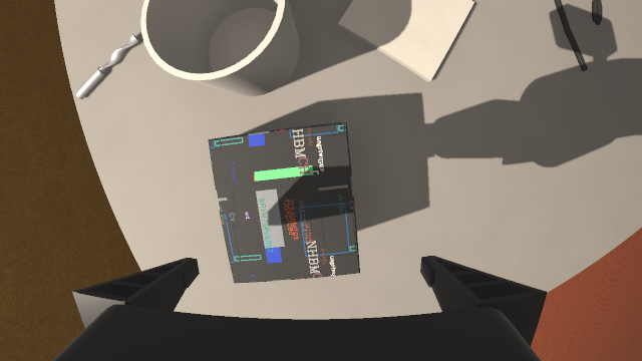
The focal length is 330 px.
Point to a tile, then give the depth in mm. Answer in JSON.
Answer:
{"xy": [408, 29], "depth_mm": 212}

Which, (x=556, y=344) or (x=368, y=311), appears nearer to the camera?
(x=368, y=311)

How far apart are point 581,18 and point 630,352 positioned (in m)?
2.459

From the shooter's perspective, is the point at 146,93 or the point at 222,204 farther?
the point at 146,93

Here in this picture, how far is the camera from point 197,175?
0.781 feet

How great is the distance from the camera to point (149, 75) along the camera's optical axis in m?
0.224

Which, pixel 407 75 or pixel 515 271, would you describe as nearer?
pixel 407 75

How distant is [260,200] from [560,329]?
170.7 cm

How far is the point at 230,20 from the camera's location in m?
0.214

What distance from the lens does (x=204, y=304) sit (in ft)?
0.846

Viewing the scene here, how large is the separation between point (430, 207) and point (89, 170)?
747mm

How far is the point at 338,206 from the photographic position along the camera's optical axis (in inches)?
6.73

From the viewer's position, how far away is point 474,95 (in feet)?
0.744

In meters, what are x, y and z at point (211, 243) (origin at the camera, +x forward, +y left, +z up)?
(0.248, 0.088, -0.050)

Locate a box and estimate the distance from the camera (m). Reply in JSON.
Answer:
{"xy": [287, 203], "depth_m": 0.171}

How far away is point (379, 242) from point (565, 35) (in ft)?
0.827

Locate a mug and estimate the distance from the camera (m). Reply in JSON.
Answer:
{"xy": [223, 42], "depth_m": 0.217}

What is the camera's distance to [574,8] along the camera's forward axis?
210 mm

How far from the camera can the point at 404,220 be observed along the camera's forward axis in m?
0.244

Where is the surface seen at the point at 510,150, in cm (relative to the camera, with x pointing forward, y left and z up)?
(23.4, -15.4, 2.4)
